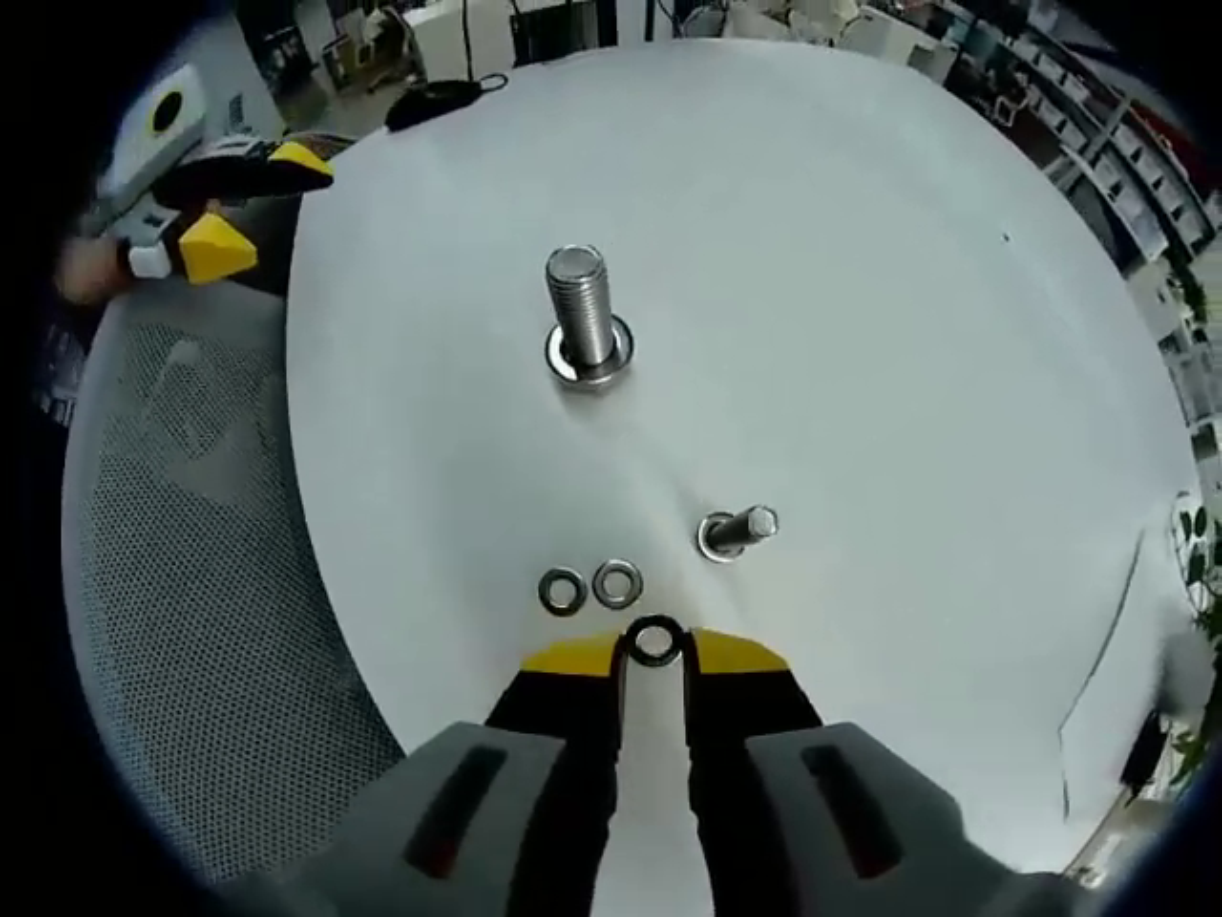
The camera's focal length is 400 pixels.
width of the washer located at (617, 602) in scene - 0.8 inches.
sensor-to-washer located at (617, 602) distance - 6.0 inches.
